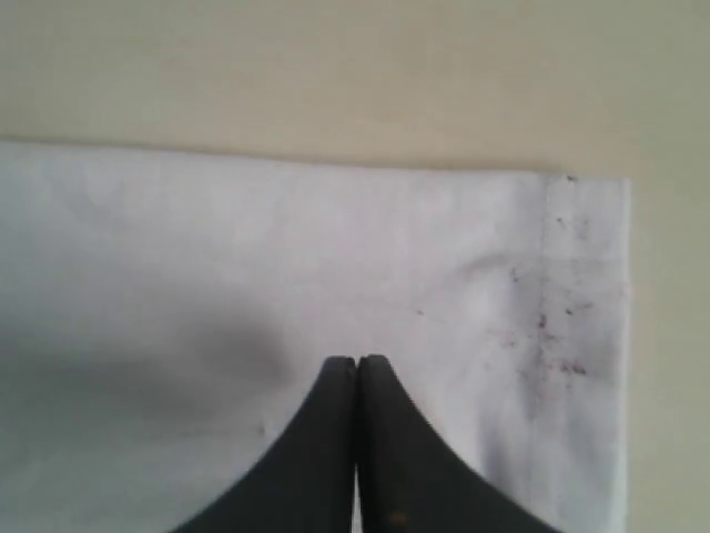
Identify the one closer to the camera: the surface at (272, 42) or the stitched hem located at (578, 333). the stitched hem located at (578, 333)
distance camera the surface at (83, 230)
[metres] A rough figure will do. 0.17 m
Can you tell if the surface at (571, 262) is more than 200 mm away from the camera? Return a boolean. false
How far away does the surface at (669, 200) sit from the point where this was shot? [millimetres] 159 mm
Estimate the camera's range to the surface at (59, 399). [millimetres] 158 mm
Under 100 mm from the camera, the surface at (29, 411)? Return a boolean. false
